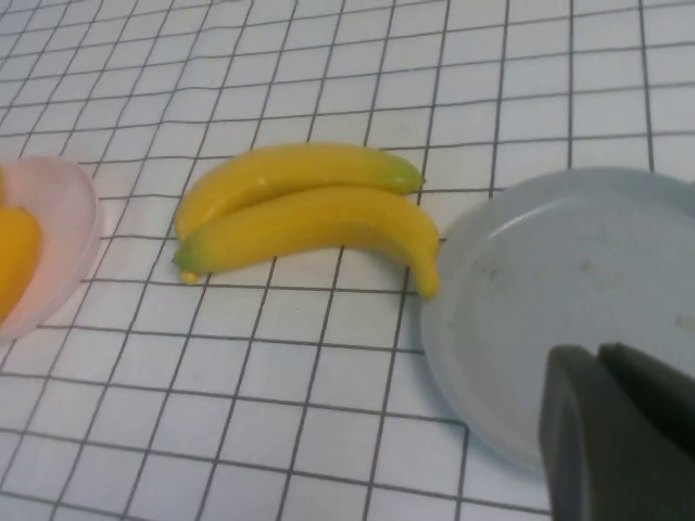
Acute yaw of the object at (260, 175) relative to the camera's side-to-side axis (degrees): 5°
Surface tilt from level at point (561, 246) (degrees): 2°
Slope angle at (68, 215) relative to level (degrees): 4°
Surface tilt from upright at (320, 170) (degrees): 66°
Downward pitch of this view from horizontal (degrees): 52°
